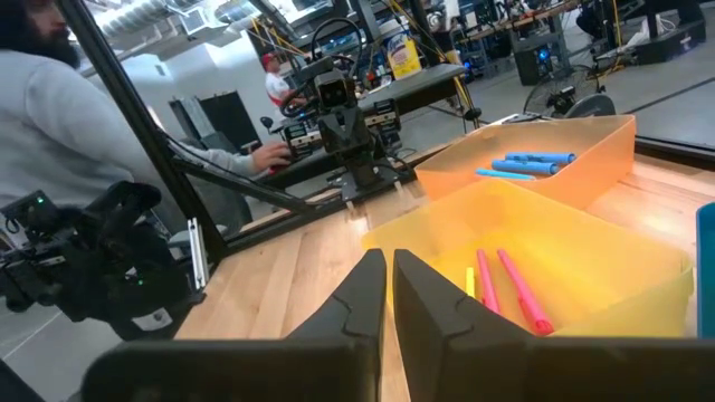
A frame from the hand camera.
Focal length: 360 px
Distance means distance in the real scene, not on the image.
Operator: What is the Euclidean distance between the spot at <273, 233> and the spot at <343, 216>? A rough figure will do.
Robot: Approximately 7 inches
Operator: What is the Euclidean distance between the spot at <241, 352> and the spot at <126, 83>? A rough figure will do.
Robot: Approximately 32 inches
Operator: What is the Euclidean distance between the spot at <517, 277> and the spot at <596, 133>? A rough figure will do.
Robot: Approximately 11 inches
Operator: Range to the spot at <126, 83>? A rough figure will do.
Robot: Approximately 27 inches
